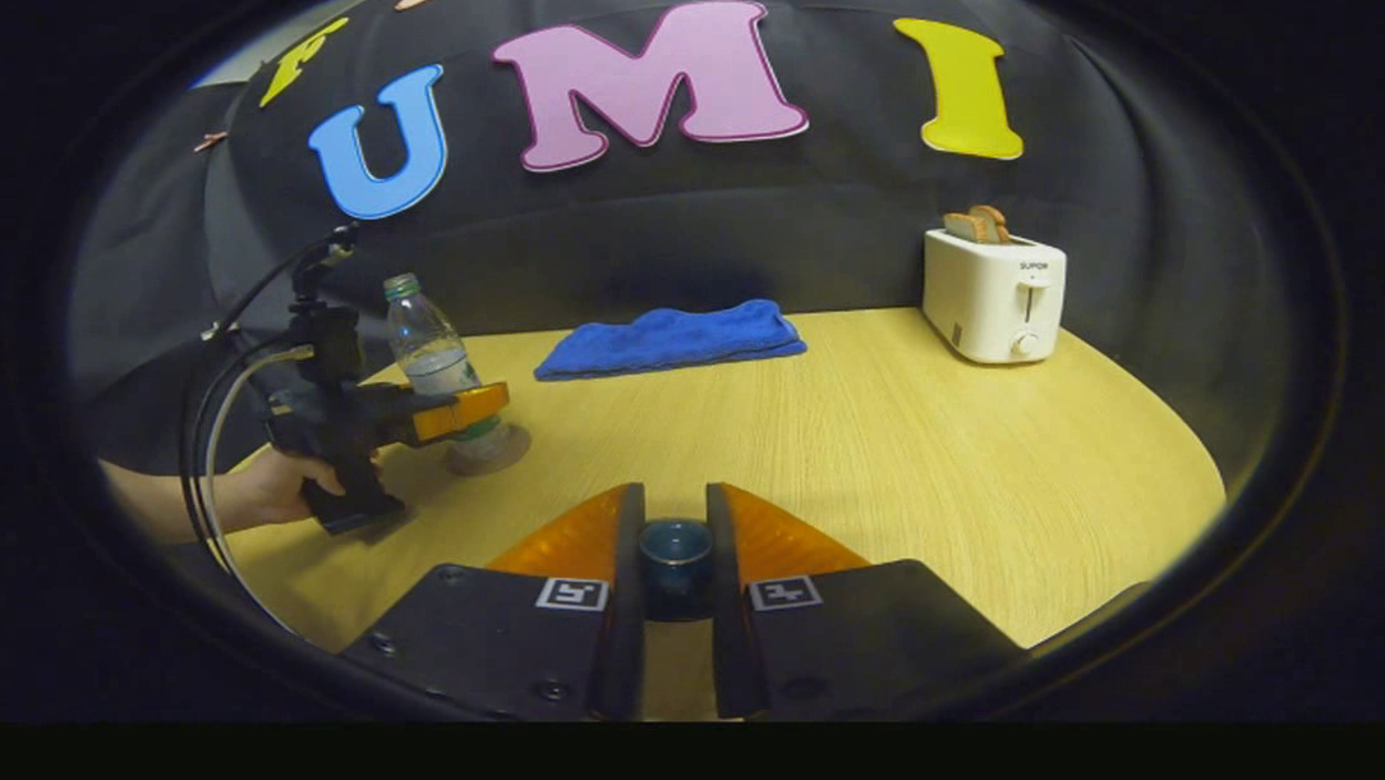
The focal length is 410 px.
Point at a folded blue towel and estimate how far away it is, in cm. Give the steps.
Pixel: (671, 338)
Edge pixels: (550, 352), (791, 324)
Size in the image = √((791 - 550)² + (352 - 324)²) = 243 px
Physical size ≈ 33.9 cm
Depth = focal length × physical size / size in the image = 410 × 33.9 / 243 = 57.2 cm
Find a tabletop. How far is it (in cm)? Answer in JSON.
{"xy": [875, 446], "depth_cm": 30.1}
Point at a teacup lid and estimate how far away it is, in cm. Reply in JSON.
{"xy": [675, 546], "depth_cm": 10.4}
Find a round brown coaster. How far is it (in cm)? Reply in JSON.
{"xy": [492, 453], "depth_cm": 36.5}
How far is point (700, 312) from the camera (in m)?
0.620
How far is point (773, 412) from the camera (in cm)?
38.3
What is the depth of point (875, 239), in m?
0.507
